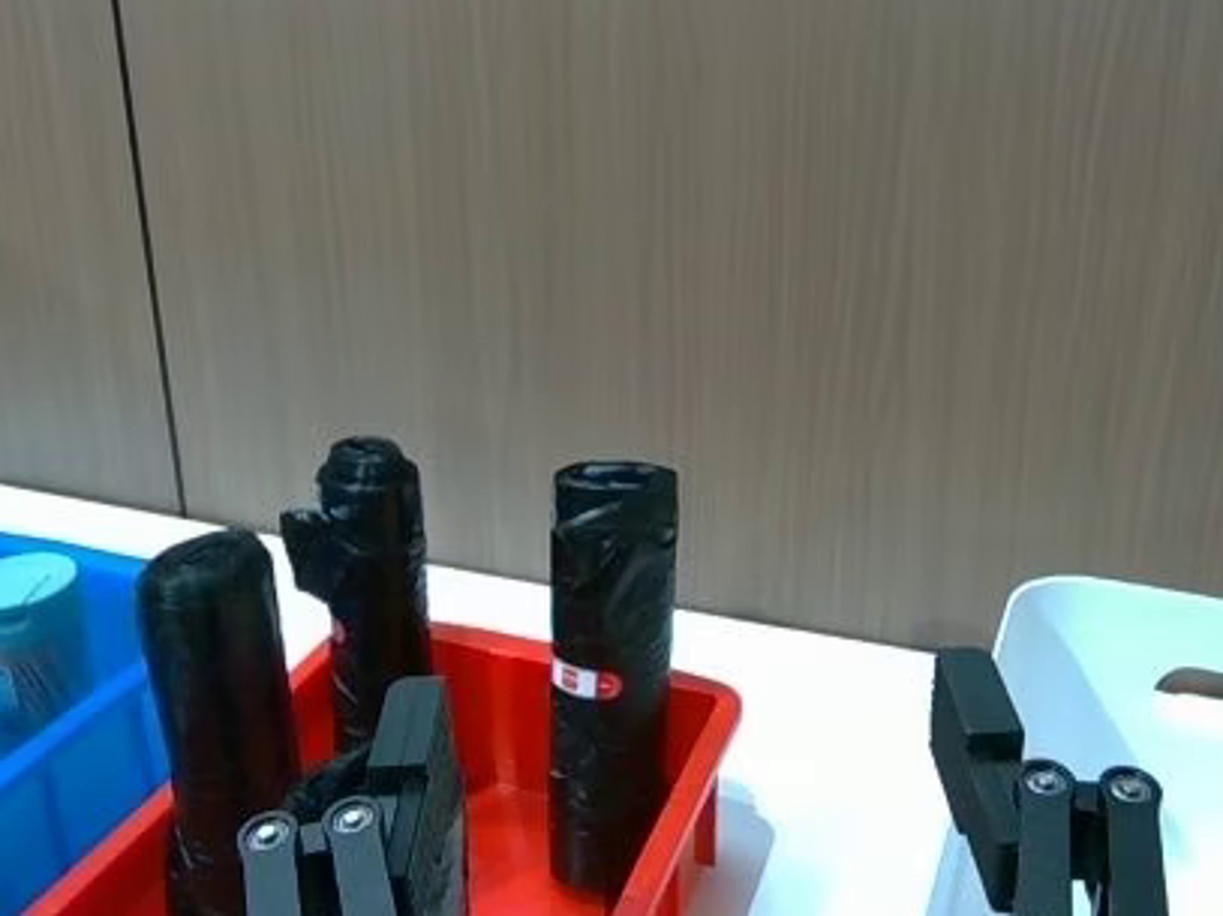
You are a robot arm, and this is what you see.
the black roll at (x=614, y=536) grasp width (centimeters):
4.1
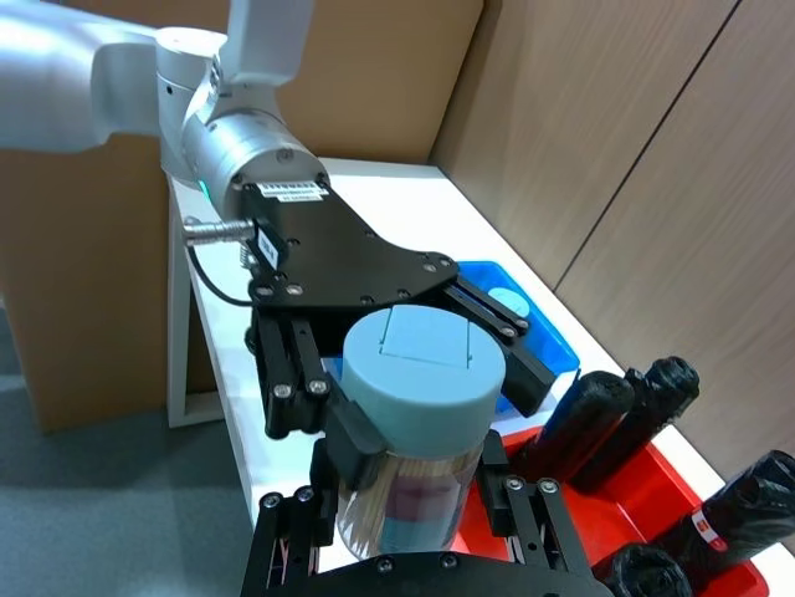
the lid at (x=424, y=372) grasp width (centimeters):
4.1
